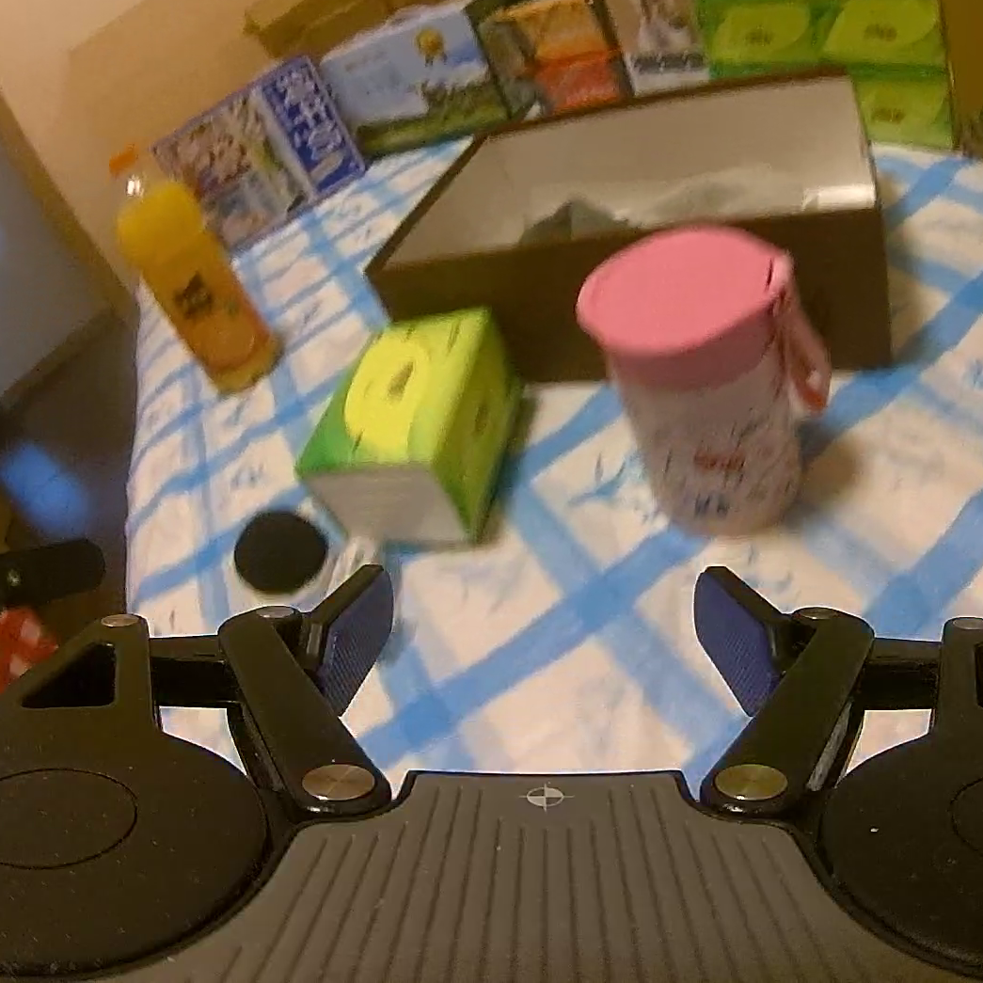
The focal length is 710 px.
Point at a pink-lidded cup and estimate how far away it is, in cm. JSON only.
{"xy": [710, 343], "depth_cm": 28.0}
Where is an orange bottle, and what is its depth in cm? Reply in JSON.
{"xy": [182, 262], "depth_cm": 59.5}
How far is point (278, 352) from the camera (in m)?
0.705
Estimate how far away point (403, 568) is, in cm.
42.4
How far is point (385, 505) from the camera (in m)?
0.404
